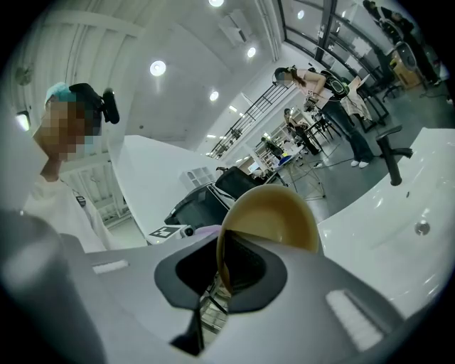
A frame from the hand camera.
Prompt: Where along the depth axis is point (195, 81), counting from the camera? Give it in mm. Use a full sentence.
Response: Measured from the camera, point (195, 81) is 3919 millimeters away.

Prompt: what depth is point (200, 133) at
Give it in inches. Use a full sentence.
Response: The camera sees point (200, 133) at a depth of 275.3 inches.

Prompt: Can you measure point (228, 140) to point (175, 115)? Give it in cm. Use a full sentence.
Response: The actual distance between point (228, 140) and point (175, 115) is close to 347.1 centimeters.

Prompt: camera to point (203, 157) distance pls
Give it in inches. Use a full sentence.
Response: From the lens, point (203, 157) is about 163.9 inches away.

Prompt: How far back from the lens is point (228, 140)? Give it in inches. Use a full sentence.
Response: From the lens, point (228, 140) is about 264.1 inches away.

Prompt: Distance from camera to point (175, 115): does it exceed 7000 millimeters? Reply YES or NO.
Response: NO

